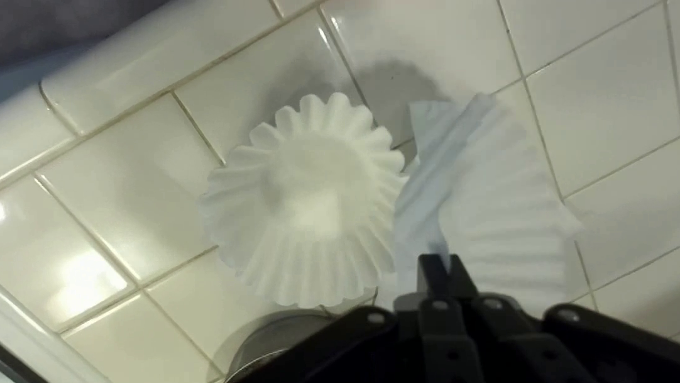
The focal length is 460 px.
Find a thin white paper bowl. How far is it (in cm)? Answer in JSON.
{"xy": [297, 199], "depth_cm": 35.9}
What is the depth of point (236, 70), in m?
0.311
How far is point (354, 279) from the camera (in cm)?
35.0
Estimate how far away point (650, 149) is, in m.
0.396
